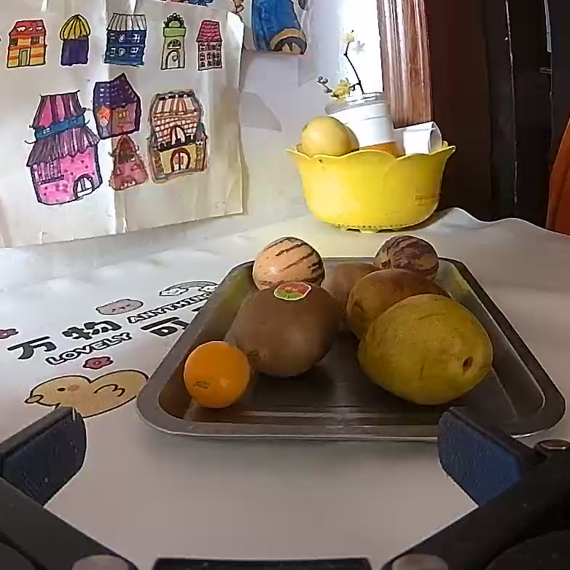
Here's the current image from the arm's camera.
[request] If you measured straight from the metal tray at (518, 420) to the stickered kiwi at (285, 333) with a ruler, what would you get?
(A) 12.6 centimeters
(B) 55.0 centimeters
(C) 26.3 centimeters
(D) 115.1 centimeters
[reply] A
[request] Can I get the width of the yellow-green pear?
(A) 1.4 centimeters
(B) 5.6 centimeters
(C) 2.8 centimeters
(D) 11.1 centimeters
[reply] B
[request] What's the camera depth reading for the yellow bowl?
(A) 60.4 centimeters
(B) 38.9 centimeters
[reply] A
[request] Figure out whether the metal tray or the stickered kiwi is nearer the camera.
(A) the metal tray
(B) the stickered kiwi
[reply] A
